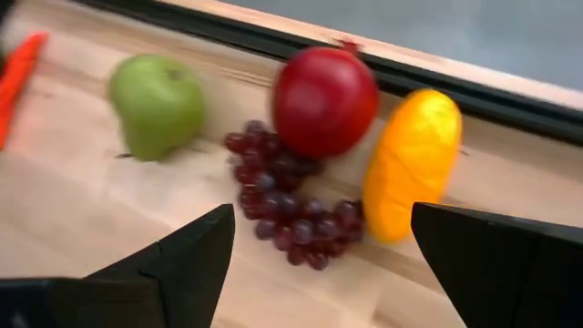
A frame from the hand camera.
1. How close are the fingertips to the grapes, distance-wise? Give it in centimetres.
10.9 cm
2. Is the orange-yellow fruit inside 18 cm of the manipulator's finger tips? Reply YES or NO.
YES
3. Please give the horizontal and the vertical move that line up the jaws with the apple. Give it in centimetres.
Right 0.8 cm and up 2.7 cm
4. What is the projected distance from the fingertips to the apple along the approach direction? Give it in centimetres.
9.7 cm
